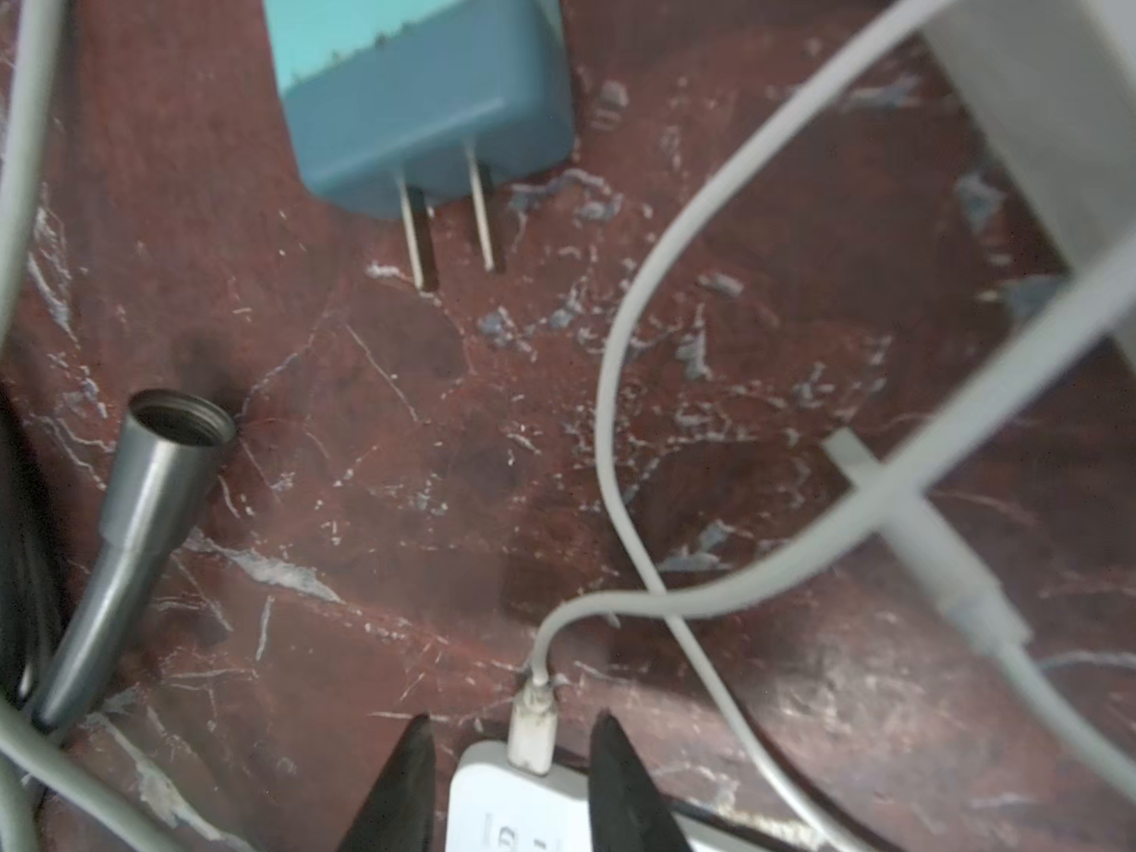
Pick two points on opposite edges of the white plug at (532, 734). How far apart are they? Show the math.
Real span ≈ 1.9 cm
Edges: (527, 772), (539, 684)
Span in pixels = √((539 − 527)² + (772 − 684)²) = 89 px
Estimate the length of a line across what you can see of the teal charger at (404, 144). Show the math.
Real span ≈ 4.4 cm
Edges: (291, 144), (574, 144)
Span in pixels = 574 − 291 = 283 px
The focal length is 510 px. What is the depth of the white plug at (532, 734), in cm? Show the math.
Distance from the camera = focal length × real span ÷ span in pixels = 510 × 1.9 ÷ 89 = 10.9 cm
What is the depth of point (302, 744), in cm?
14.9
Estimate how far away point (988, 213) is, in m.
0.072
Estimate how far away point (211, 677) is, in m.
0.157
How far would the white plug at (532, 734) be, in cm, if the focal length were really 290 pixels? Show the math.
Distance from the camera = focal length × real span ÷ span in pixels = 290 × 1.9 ÷ 89 = 6.2 cm
